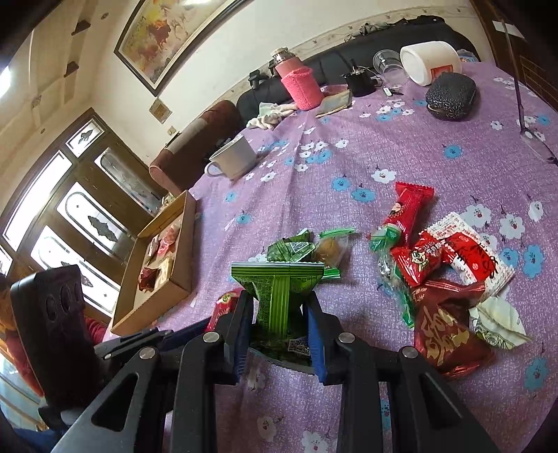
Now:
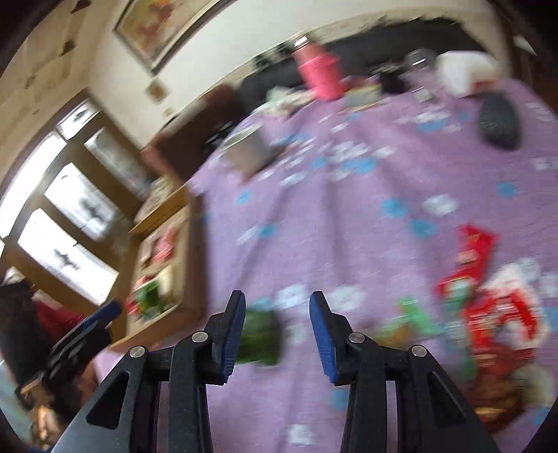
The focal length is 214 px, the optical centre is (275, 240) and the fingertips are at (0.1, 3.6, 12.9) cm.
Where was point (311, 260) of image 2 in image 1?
[274, 235]
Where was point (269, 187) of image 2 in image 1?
[249, 186]
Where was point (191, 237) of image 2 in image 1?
[187, 231]
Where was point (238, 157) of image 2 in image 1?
[226, 163]
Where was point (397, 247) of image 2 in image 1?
[338, 214]
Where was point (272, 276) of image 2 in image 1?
[244, 251]
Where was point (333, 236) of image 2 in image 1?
[291, 214]
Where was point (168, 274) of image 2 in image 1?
[166, 264]
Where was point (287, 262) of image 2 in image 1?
[256, 239]
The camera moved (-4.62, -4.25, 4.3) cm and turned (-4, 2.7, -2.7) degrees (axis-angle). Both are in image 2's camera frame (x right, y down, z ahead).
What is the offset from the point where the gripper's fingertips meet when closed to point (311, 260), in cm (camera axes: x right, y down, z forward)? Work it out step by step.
Match in image 1: (274, 235)
Lens distortion: small
Without the rotation = (274, 235) rotated by (4, -2.7, 2.7) degrees = (264, 220)
Parallax in x = 264 − 311 = -47 px
Pixels from centre = 264 − 275 = -11 px
Depth = (focal length × move right − pixels from centre × move ahead) / parallax = (214 × (-4.62) − (-11) × 4.3) / (-47) = (-988.68 − (-47.3)) / (-47) = -941.38 / (-47) = 20.0 cm
Right of the camera = (x − centre x) × depth / focal length = (311 − 275) × 20.0 / 214 = 3.4 cm
Down from the camera = (y − centre y) × depth / focal length = (260 − 240) × 20.0 / 214 = 1.9 cm
Offset = (right, down, depth) − fingertips = (3.4, 1.9, 20.0) − (0.1, 3.6, 12.9) = (3.3, -1.7, 7.1) cm
Between the fingers? no
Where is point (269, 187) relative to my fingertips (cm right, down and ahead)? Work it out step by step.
Match in image 1: (249, 186)
Lens distortion: small
Without the rotation = (249, 186) rotated by (4, -2.7, 2.7) degrees = (241, 168)
Parallax in x = 241 − 269 = -28 px
Pixels from centre = 241 − 275 = -34 px
Depth = (focal length × move right − pixels from centre × move ahead) / parallax = (214 × (-4.62) − (-34) × 4.3) / (-28) = (-988.68 − (-146.2)) / (-28) = -842.48 / (-28) = 30.1 cm
Right of the camera ≈ -0.9 cm
Down from the camera ≈ -7.6 cm
Offset = (right, down, depth) − fingertips = (-0.9, -7.6, 30.1) − (0.1, 3.6, 12.9) = (-1.0, -11.2, 17.2) cm
Between the fingers? no
